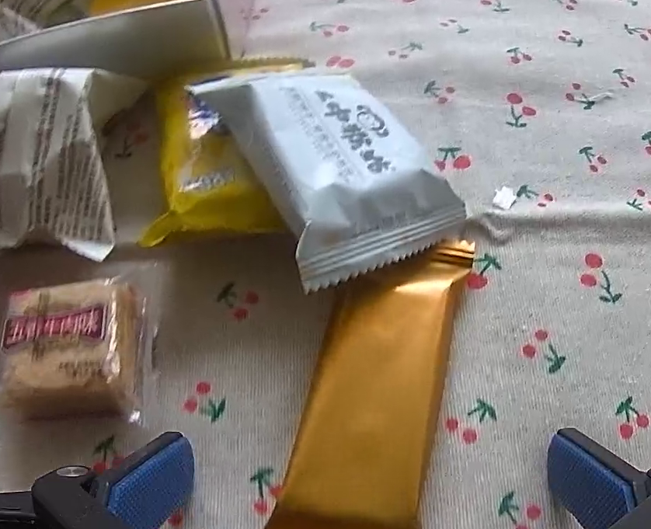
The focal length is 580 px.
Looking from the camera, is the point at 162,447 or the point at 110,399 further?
the point at 110,399

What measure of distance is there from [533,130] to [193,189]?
0.411ft

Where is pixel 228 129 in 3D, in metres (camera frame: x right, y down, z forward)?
(-0.032, -0.044, 0.184)

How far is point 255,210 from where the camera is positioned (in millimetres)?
169

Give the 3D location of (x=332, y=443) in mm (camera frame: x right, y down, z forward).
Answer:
(1, 44, 140)

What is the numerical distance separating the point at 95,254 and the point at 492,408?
0.412 feet

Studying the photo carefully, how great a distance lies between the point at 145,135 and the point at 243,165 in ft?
0.214

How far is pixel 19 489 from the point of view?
0.486 feet

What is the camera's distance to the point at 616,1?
9.82 inches

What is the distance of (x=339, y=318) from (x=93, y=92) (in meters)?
0.118

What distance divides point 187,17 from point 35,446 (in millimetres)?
153

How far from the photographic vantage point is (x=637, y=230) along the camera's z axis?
0.582ft

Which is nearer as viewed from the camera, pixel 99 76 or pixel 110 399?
pixel 110 399

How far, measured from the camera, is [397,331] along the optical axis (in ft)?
0.509

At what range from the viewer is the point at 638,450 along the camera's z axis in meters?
0.140

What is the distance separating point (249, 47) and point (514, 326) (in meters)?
0.163

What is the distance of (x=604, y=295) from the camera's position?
0.546 feet

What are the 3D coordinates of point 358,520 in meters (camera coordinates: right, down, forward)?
(0.007, 0.061, 0.129)

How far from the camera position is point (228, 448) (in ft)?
0.498

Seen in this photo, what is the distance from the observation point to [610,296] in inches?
6.54

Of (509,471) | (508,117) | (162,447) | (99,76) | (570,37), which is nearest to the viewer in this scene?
(162,447)

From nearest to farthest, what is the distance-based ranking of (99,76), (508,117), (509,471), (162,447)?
1. (162,447)
2. (509,471)
3. (99,76)
4. (508,117)

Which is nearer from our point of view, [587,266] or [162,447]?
[162,447]
